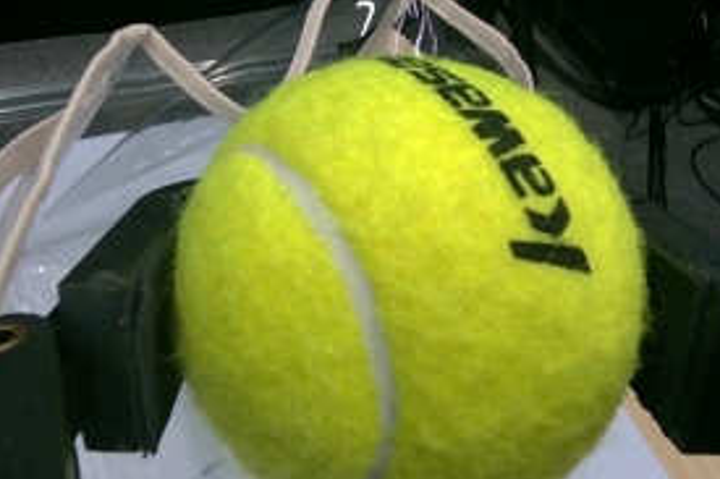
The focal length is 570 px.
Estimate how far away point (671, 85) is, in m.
1.518
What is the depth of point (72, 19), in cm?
123.4
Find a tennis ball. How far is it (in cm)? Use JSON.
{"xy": [409, 263], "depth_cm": 5.8}
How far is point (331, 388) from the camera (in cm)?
6.0
